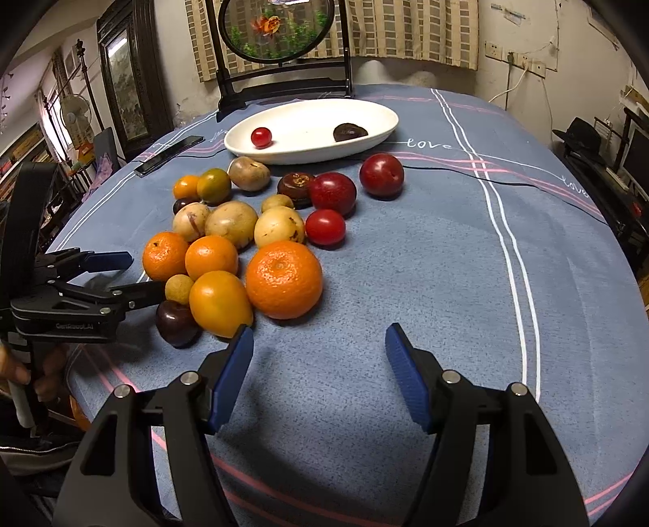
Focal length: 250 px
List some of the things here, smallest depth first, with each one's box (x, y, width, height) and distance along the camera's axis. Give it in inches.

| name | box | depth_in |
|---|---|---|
| yellow-orange tomato | [189, 270, 64, 68] | 5.0 |
| dark purple fruit | [155, 300, 45, 48] | 5.1 |
| red cherry tomato | [305, 209, 41, 37] | 6.9 |
| brown potato | [205, 201, 53, 49] | 7.1 |
| dark purple fruit | [277, 172, 37, 36] | 8.6 |
| brown potato | [228, 156, 43, 35] | 9.1 |
| yellow-orange tomato | [172, 175, 28, 24] | 9.5 |
| dark purple fruit | [333, 123, 35, 19] | 10.9 |
| red cherry tomato | [251, 127, 21, 21] | 12.2 |
| white oval plate | [224, 99, 175, 66] | 13.9 |
| black smartphone | [134, 136, 70, 42] | 15.2 |

